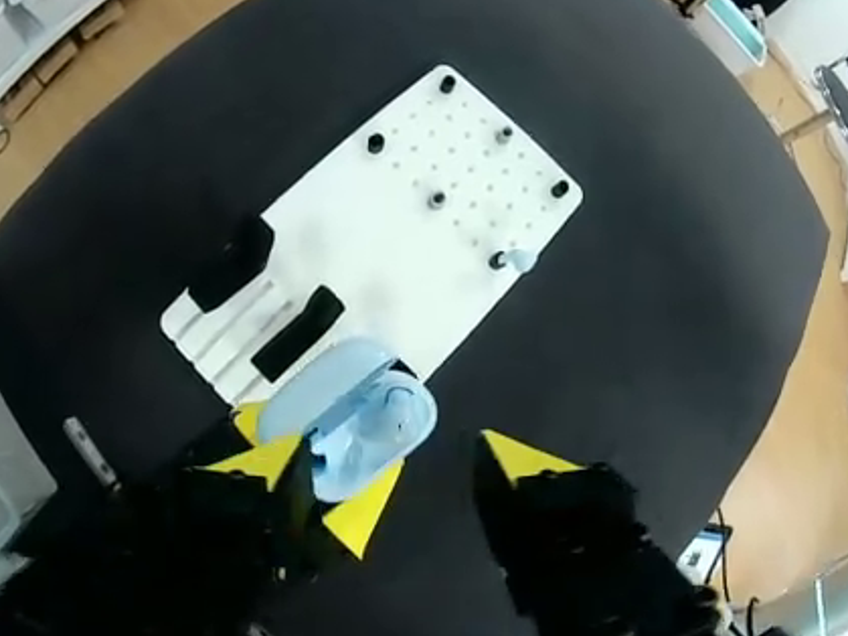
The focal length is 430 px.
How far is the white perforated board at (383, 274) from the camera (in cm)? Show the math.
Physical size ≈ 15.9 cm
Opposite edges: (293, 184), (456, 347)
Apparent size = √((456 - 293)² + (347 - 184)²) = 231 px
Distance from the camera = focal length × physical size / apparent size = 430 × 15.9 / 231 = 29.6 cm
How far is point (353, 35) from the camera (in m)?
0.318
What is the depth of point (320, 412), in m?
0.116
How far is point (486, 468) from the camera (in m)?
0.090
